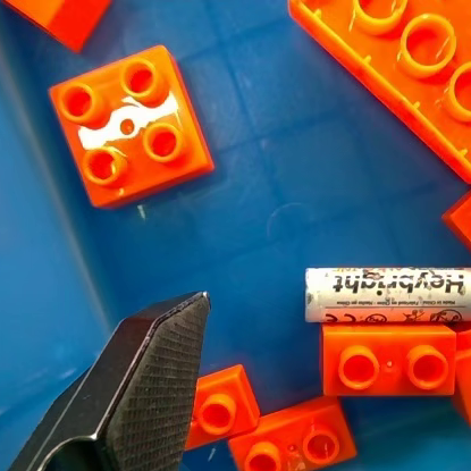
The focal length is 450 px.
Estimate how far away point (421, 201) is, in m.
0.125
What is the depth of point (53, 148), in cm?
11.7
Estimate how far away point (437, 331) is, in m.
0.113
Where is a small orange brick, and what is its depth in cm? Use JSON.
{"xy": [389, 361], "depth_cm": 11.3}
